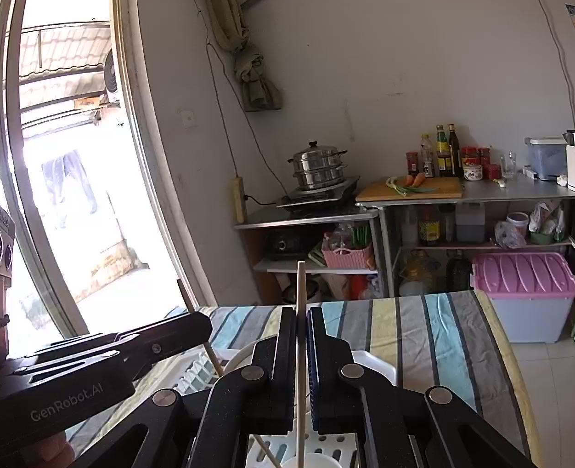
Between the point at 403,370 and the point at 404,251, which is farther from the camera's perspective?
the point at 404,251

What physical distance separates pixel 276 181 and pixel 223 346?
134.0cm

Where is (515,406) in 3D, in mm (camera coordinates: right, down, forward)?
(274, 206, 207)

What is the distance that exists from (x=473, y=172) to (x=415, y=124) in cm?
38.6

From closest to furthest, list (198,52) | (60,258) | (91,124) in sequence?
(198,52) < (60,258) < (91,124)

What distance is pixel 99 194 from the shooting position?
7.835 ft

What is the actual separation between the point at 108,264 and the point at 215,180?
279.8 cm

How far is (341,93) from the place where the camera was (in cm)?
139.4

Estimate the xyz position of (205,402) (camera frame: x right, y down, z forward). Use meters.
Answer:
(-0.024, 0.047, 0.068)

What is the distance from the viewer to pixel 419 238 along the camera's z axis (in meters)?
1.339

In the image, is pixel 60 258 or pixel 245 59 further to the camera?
pixel 60 258

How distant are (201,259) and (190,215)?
209 millimetres

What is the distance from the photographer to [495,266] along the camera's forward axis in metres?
1.055

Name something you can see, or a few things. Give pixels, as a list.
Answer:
- glass door (47,167)

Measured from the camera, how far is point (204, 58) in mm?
1236

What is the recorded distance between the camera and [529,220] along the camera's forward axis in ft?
3.280

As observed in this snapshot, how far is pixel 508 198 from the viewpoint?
2.593 ft

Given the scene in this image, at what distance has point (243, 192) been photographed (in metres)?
1.447
